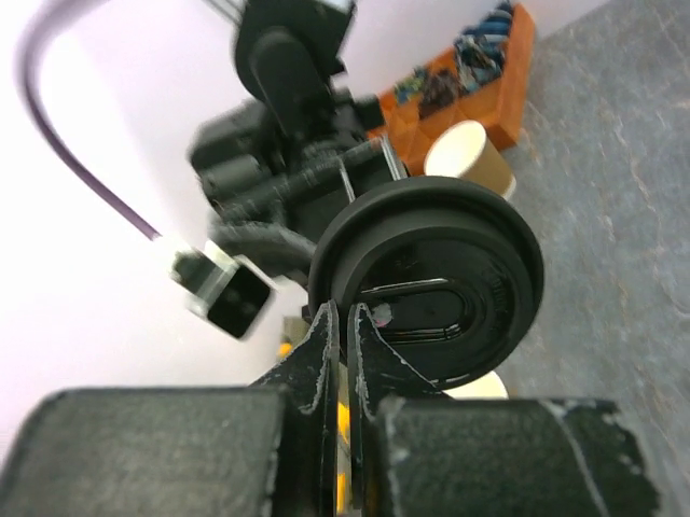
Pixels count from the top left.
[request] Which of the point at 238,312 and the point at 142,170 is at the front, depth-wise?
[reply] point at 238,312
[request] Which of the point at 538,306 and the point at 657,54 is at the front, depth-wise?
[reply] point at 538,306
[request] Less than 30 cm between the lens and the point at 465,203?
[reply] Yes
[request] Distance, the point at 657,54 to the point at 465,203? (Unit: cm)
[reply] 50.2
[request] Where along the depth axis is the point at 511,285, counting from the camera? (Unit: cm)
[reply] 14.3
